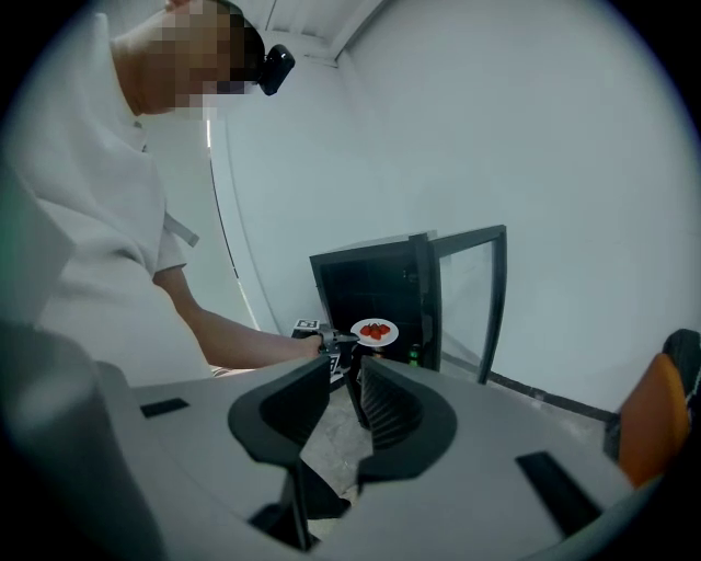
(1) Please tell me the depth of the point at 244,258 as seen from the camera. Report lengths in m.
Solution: 0.77 meters
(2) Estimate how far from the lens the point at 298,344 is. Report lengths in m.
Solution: 0.37 meters
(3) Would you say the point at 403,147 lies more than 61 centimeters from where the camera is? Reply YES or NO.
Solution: YES
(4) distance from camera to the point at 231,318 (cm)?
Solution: 92 centimeters
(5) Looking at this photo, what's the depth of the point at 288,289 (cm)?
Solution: 92 centimeters
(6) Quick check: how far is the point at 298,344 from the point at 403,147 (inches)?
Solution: 46 inches
